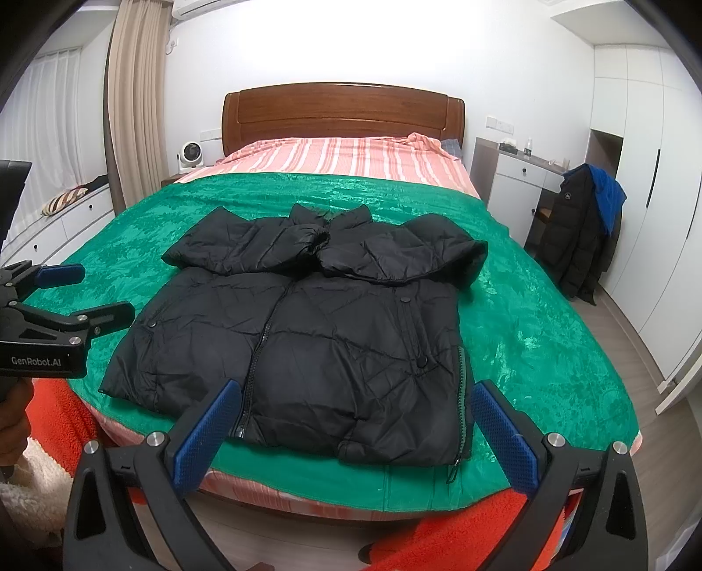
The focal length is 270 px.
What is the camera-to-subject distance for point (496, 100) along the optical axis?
4.832 feet

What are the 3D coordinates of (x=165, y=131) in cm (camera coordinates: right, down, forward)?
(-184.0, -164.3, 176.6)

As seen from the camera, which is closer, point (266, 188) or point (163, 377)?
point (163, 377)

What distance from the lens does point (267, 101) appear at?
1.595m

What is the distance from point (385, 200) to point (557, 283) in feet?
4.545

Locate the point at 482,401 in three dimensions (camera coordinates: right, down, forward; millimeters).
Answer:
(53, 41, 97)

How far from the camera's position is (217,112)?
169.7 cm

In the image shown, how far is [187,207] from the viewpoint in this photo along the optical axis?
803 mm

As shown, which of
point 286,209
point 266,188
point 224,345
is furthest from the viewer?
point 266,188

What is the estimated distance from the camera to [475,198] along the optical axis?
45.50 inches

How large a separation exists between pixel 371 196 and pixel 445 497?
36.60 inches

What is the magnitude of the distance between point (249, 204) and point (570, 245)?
177.4cm

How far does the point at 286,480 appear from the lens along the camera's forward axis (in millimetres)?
240

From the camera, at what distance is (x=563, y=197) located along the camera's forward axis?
3.939 ft

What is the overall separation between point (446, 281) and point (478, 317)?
0.279ft

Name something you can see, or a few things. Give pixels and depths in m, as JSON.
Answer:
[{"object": "striped pink sheet", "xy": [342, 154], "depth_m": 1.482}, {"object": "black puffer jacket", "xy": [307, 334], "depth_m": 0.320}, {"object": "green blanket", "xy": [527, 334], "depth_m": 0.405}, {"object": "wooden headboard", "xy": [342, 110], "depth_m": 1.614}]

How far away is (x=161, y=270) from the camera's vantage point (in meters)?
0.508

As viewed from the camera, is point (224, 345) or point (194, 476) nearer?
point (194, 476)
